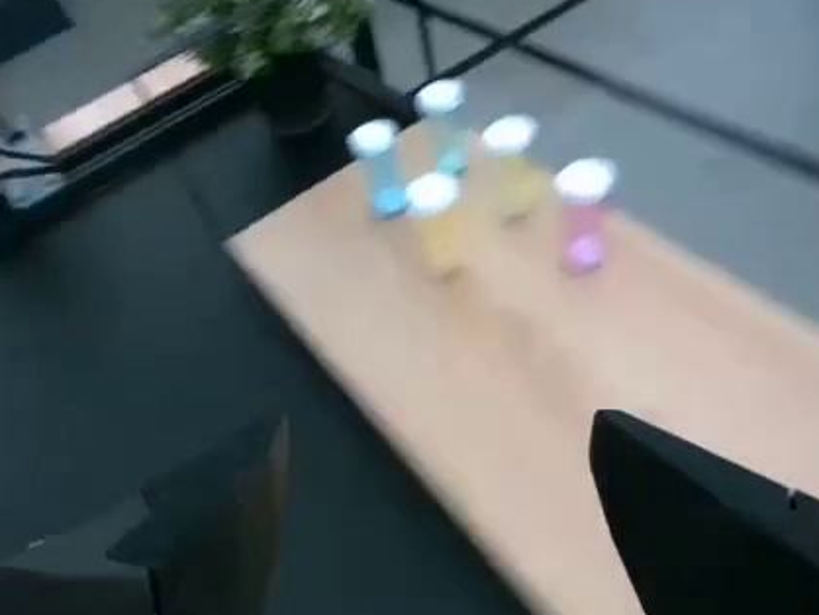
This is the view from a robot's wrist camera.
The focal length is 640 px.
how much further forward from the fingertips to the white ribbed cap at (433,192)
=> Estimated 26 centimetres.
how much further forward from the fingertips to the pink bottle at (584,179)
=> Estimated 25 centimetres.
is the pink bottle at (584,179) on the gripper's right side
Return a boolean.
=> true
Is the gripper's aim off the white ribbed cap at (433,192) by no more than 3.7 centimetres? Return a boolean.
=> true
